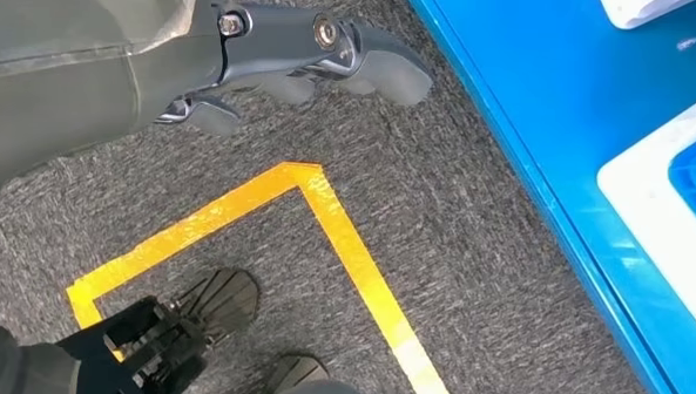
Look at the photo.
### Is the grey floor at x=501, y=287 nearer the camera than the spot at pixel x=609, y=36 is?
No.

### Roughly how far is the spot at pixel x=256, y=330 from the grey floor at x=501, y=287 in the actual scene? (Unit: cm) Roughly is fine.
37 cm or so.

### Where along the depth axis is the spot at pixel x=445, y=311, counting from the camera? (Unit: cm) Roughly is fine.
75 cm from the camera.

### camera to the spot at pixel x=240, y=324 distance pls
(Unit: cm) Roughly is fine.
74 cm from the camera.

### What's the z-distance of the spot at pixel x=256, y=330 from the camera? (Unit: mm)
Somewhere near 762 mm.

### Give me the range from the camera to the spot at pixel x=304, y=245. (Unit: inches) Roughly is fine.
Its depth is about 30 in.

